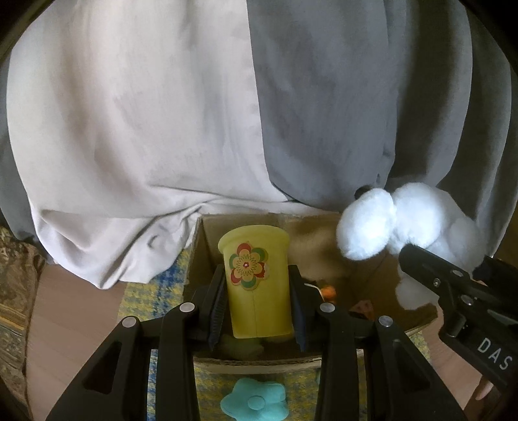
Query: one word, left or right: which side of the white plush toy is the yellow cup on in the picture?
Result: left
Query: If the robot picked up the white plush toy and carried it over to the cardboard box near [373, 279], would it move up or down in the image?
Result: down
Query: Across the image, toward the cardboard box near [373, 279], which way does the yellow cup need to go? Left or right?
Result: right
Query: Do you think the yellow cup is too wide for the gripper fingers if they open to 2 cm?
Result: yes
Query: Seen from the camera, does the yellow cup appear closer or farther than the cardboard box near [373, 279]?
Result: closer
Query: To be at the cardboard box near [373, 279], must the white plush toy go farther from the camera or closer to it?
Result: farther
